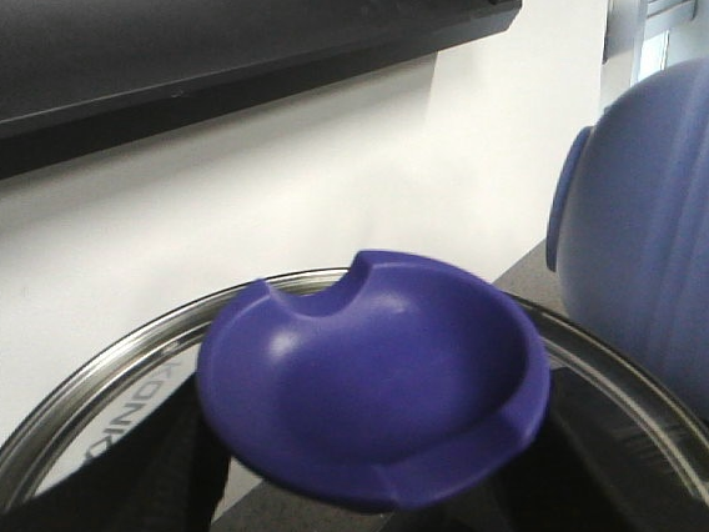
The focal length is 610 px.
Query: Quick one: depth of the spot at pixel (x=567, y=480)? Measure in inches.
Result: 4.0 inches
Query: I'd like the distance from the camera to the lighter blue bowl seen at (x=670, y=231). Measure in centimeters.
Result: 20.8 centimeters
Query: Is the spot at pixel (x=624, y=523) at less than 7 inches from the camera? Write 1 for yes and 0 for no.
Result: 1
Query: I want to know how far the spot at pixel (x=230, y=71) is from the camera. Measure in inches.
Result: 11.5 inches
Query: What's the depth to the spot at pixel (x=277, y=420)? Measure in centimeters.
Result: 10.0 centimeters
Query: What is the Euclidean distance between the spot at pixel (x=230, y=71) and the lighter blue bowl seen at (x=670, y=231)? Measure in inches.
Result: 8.0 inches
